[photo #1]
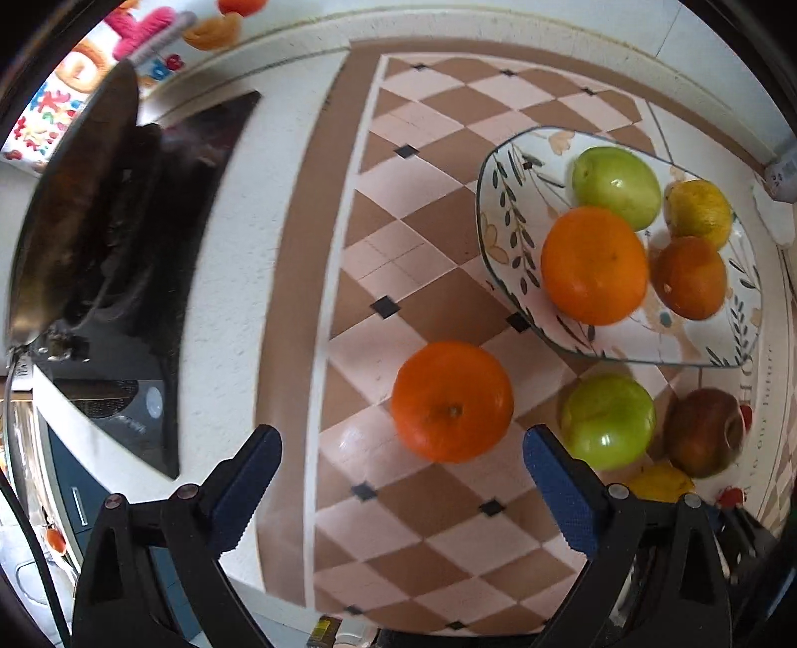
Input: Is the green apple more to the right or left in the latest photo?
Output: Right.
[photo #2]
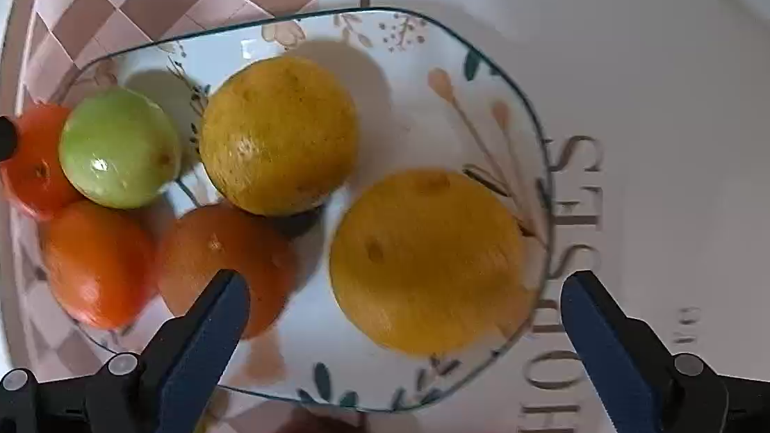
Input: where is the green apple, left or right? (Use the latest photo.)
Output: Left.
